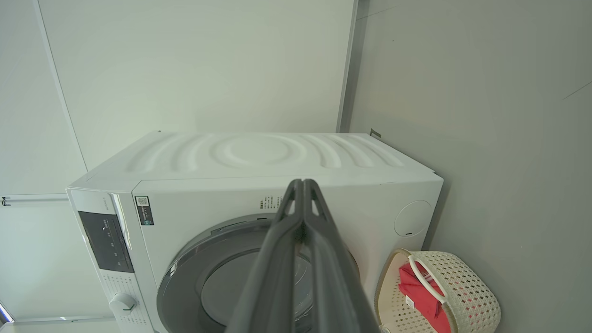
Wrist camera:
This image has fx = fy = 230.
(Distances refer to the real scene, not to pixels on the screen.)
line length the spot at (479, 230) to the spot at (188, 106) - 98.5 centimeters
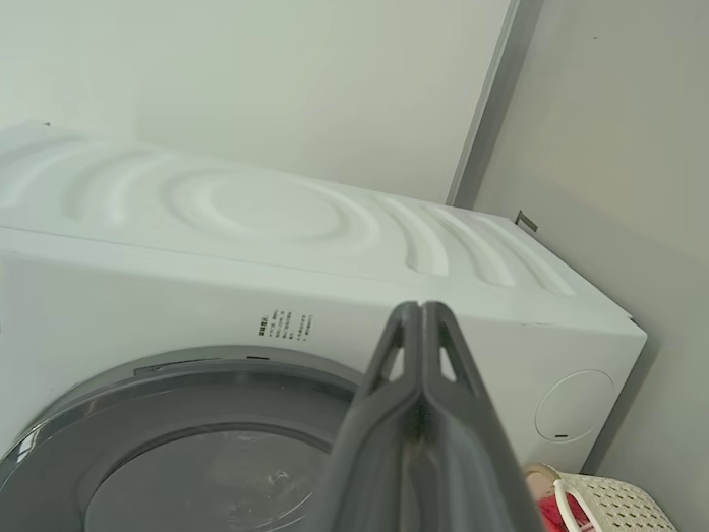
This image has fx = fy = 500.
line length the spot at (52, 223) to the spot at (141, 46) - 53.9 centimeters
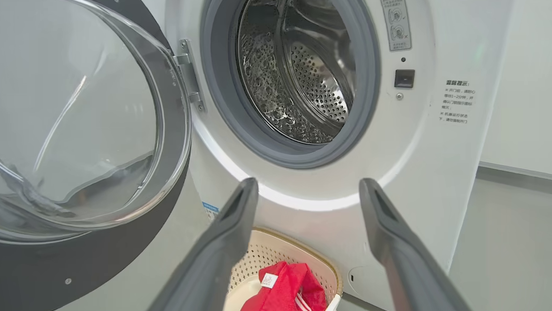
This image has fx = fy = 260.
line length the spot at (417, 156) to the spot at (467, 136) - 5.7 centimeters
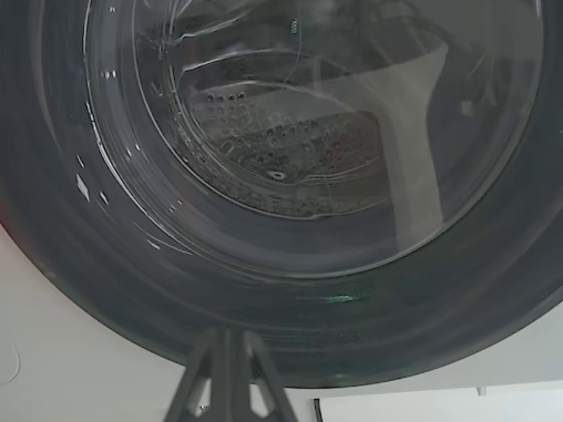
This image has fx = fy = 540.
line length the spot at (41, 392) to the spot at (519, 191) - 46.0 centimeters
